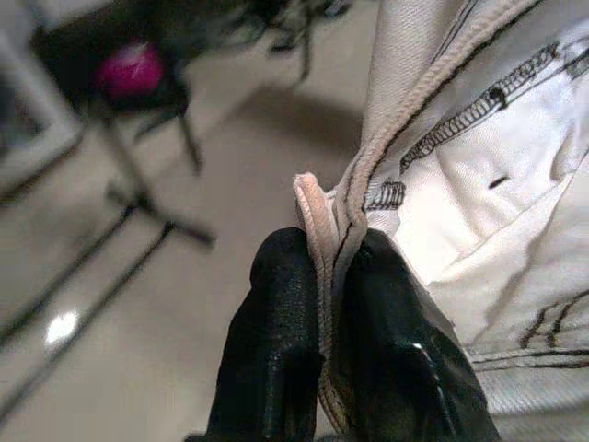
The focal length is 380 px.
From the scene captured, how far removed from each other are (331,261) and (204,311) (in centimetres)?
82.9

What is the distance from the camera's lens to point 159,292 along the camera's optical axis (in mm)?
878

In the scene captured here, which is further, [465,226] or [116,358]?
[116,358]

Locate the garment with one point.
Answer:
[479,185]

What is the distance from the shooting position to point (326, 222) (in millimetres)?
74

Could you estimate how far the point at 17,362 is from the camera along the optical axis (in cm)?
83.4

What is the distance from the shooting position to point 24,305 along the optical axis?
890 mm

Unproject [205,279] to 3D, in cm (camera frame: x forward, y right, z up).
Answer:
(88.2, -21.9, -14.0)

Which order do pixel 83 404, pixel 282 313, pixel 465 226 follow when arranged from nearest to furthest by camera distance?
pixel 282 313, pixel 465 226, pixel 83 404

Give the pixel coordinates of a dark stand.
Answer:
(138, 201)

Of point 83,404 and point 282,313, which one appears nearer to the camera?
point 282,313

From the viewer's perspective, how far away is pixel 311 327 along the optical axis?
0.062 m

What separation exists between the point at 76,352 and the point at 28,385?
0.376 feet

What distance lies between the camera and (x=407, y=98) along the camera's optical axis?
67 millimetres

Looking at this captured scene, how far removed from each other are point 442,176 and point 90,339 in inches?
36.56

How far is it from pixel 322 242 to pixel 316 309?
1.4 cm

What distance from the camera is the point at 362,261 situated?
0.072 metres

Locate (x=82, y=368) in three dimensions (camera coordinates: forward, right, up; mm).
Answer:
(819, -475, -326)

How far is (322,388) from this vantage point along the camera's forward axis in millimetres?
76
